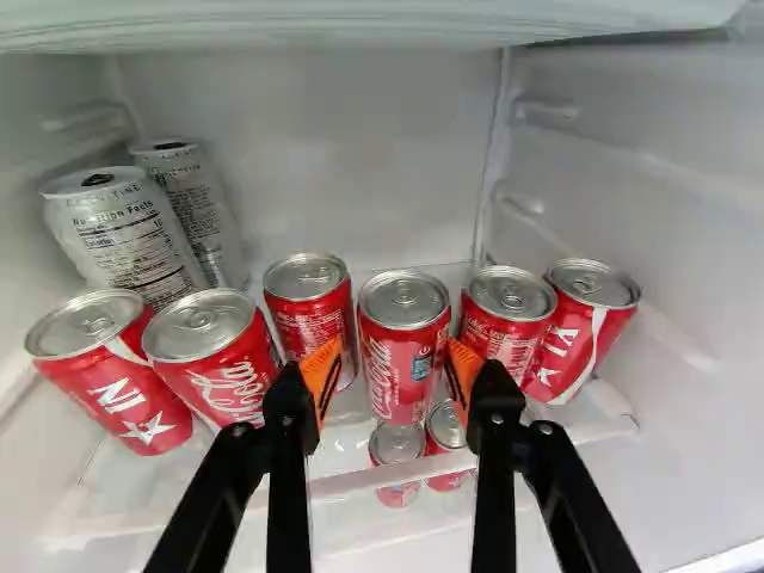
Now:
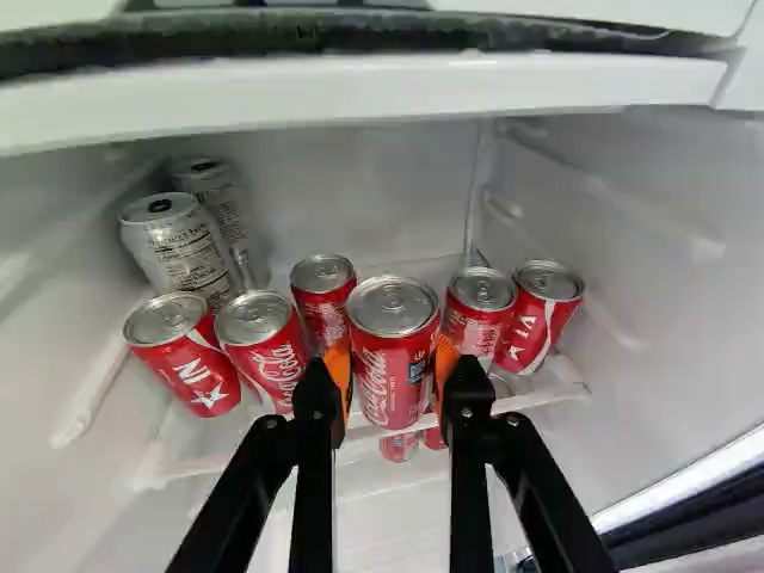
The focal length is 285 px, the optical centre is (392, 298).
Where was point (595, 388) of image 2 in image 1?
[647, 424]
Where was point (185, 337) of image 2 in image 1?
[103, 347]
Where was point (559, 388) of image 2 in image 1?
[601, 422]
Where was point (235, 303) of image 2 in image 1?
[180, 305]
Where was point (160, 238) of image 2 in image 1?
[87, 216]
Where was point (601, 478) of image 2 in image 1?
[653, 537]
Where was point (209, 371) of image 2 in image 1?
[143, 396]
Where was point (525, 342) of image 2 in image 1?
[562, 362]
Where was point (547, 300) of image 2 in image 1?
[596, 306]
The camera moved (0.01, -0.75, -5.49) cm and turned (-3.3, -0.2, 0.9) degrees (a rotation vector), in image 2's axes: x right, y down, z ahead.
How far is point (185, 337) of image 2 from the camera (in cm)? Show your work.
Same point in image 1: (103, 347)
Lens distortion: small
Without the rotation = (103, 347) rotated by (3.3, 0.2, -0.9) degrees = (108, 335)
Shift in x = 108 - 185 = -77 px
Pixels from centre = 108 - 392 = -284 px
Depth = (focal length × move right - pixels from centre × move ahead) / shift = (285 × 0.01 - (-284) × (-5.49)) / (-77) = (2.85 - 1559.16) / (-77) = -1556.31 / (-77) = 20.2 cm
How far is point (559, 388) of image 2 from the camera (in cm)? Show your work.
Same point in image 1: (601, 422)
Lens distortion: small
Without the rotation = (601, 422) rotated by (3.3, 0.2, -0.9) degrees = (600, 400)
Shift in x = 600 - 559 = 41 px
Pixels from centre = 600 - 392 = 208 px
Depth = (focal length × move right - pixels from centre × move ahead) / shift = (285 × 0.01 - 208 × (-5.49)) / 41 = (2.85 - (-1141.92)) / 41 = 1144.77 / 41 = 27.9 cm
